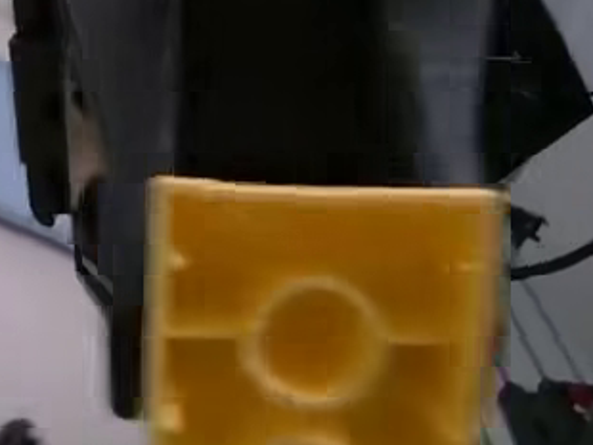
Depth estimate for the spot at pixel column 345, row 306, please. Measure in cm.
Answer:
7.5
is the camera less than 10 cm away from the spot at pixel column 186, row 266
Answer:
yes
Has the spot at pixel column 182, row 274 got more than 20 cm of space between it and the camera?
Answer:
no
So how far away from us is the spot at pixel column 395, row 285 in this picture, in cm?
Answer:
7.6
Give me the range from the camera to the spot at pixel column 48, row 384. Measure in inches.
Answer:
15.5
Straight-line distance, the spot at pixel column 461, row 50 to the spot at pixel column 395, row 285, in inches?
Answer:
1.9
